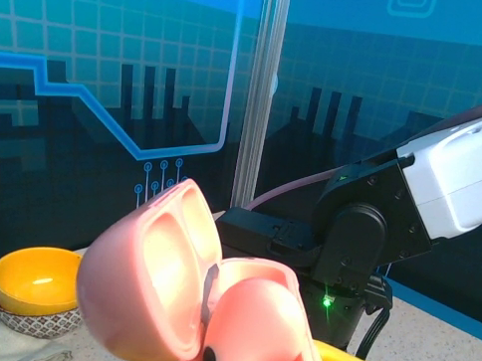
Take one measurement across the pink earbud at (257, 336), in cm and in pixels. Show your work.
True span ~ 1.6 cm
Endpoints: (209, 325), (303, 348)
Span in the image = sqrt((303 - 209)**2 + (348 - 325)**2) = 97 px
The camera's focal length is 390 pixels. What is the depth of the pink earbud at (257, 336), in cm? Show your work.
Depth = focal length * true span / span in the image = 390 * 1.6 / 97 = 6.4 cm
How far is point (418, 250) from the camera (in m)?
0.232
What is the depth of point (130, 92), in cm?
61.8
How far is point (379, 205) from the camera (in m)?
0.229
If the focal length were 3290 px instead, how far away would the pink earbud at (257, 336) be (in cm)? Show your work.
Depth = focal length * true span / span in the image = 3290 * 1.6 / 97 = 54.3 cm
